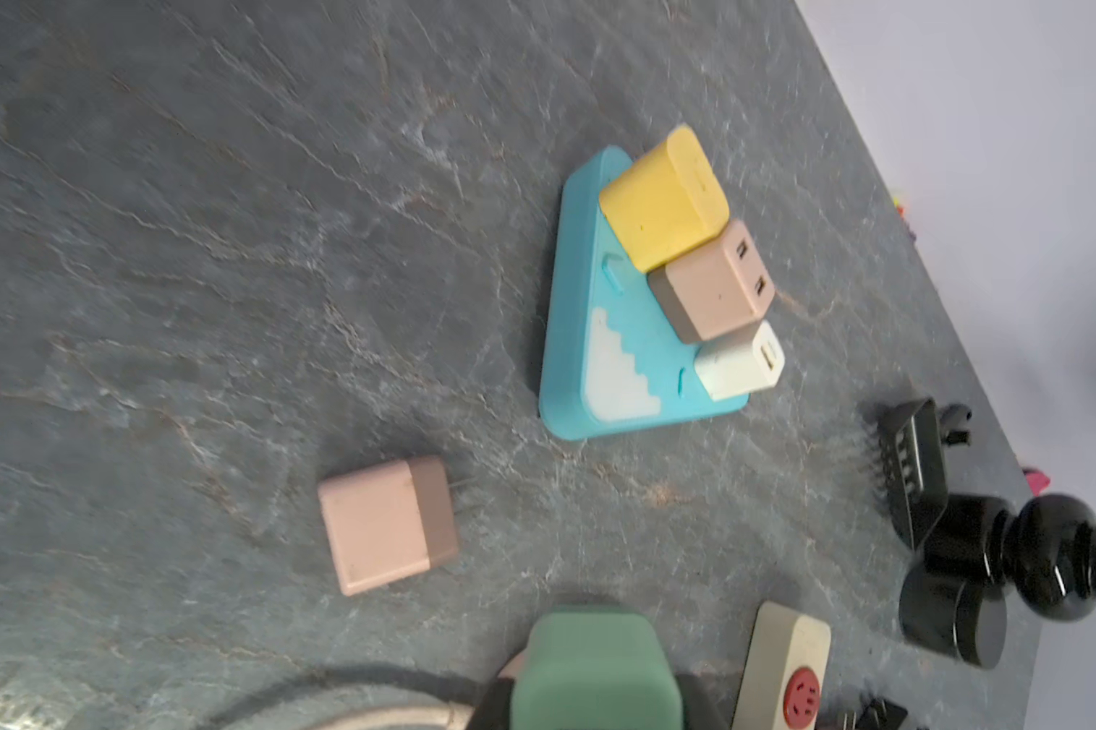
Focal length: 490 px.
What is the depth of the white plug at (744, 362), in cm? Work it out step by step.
Real span ≈ 4.2 cm
Opposite edges: (701, 381), (781, 346)
Span in the image = √((781 − 701)² + (381 − 346)²) = 87 px
Distance = focal length × real span / span in the image = 490 × 4.2 / 87 = 23.7 cm
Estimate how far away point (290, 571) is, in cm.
18.8
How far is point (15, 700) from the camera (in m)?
0.149
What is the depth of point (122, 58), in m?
0.165
